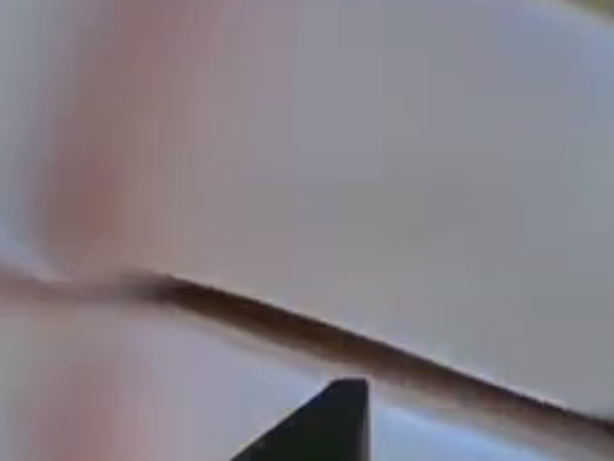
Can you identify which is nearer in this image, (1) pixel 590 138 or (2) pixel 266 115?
(1) pixel 590 138

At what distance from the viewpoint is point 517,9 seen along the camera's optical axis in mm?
197

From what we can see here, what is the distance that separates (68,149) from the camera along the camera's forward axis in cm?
24.2

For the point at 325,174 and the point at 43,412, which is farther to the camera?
the point at 43,412

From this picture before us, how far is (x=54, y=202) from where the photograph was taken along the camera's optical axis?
0.245 metres

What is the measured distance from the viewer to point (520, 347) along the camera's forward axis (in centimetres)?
20.3

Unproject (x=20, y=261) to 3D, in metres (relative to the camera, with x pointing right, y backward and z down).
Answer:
(-0.074, -0.250, 0.008)

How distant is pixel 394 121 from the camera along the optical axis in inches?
8.26

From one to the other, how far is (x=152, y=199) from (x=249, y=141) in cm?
3.1

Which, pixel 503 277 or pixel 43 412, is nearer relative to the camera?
pixel 503 277

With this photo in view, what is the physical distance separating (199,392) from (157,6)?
96 millimetres

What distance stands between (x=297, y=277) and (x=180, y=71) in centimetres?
5.8

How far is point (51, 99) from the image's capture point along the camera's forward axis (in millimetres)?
242

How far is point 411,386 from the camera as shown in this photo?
0.214 meters

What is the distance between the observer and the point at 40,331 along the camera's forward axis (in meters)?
0.253

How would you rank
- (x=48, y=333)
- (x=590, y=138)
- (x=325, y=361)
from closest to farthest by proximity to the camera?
(x=590, y=138), (x=325, y=361), (x=48, y=333)

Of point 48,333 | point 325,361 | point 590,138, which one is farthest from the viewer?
point 48,333

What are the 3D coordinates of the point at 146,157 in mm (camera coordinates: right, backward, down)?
(-39, -235, -18)

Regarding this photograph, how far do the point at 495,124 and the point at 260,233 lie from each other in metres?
0.063

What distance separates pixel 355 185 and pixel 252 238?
30 millimetres

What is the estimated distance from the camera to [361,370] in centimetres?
21.8

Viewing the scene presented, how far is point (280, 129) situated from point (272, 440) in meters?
0.140

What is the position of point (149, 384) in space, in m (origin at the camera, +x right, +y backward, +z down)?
(-0.040, -0.241, 0.040)
